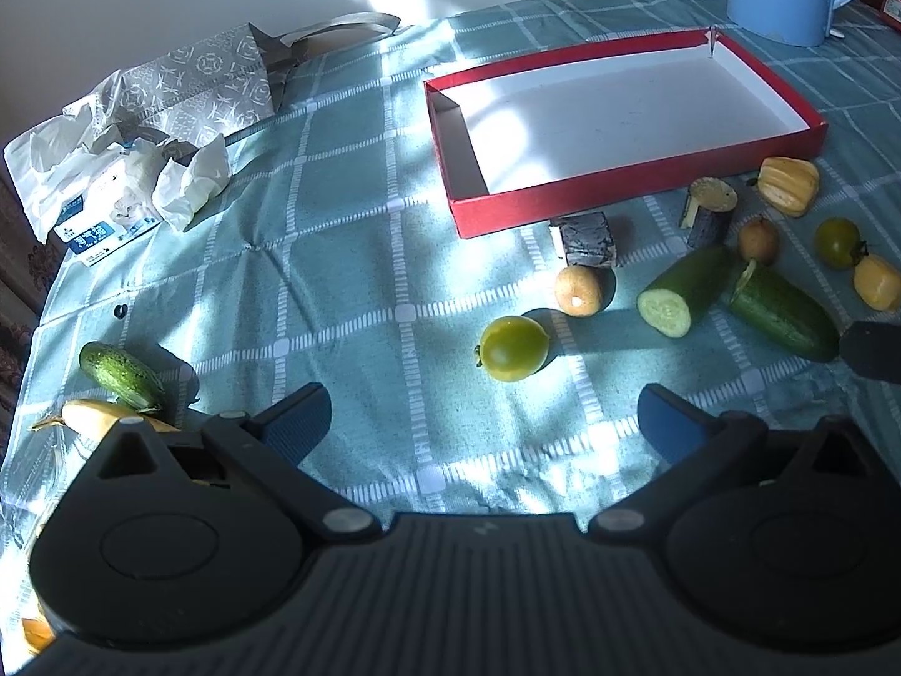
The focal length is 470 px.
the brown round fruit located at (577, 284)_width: 2.6 centimetres
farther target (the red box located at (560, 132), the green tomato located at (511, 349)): the red box
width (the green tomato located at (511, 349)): 3.5 centimetres
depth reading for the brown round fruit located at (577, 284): 25.2 centimetres
